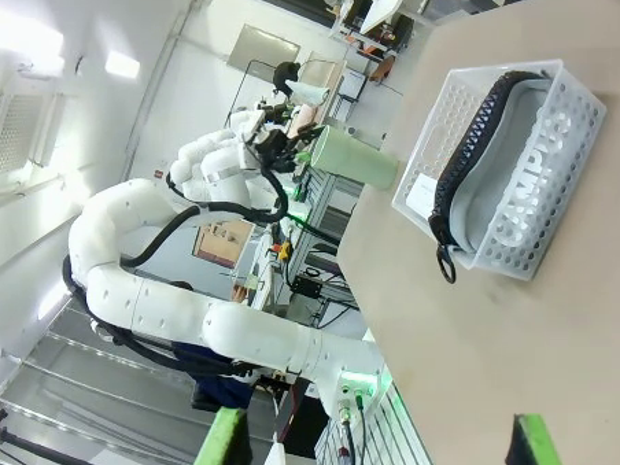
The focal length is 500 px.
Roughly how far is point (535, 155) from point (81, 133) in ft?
12.714

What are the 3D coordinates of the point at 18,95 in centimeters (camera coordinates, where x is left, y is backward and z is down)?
(169.4, -246.4, -81.4)

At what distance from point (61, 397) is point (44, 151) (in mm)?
1801

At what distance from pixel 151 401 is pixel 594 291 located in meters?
3.899

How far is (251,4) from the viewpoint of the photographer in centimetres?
517.7

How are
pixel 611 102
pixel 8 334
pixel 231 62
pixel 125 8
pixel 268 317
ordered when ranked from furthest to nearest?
pixel 231 62 → pixel 125 8 → pixel 8 334 → pixel 268 317 → pixel 611 102

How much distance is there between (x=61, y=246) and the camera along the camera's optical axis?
152.41 inches

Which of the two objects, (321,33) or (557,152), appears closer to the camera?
(557,152)

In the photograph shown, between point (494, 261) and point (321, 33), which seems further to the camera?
point (321, 33)

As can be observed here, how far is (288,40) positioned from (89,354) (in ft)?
12.530

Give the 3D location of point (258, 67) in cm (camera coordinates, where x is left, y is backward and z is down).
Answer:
(57.7, -521.2, -179.9)

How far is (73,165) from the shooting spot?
3696 mm

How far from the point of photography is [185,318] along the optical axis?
931 millimetres

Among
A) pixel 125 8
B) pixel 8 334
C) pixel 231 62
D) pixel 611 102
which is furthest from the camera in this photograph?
pixel 231 62

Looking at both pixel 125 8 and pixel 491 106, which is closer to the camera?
pixel 491 106

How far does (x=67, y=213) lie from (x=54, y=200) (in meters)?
0.382

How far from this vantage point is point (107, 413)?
133.74 inches

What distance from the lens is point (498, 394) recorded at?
16.77 inches

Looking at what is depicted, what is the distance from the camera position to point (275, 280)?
2.806m

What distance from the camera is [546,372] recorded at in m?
0.374

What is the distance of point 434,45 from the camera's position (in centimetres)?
95.5

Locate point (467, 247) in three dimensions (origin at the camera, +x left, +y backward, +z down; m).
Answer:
(-0.145, -0.443, 0.013)

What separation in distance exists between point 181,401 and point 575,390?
394.5 centimetres
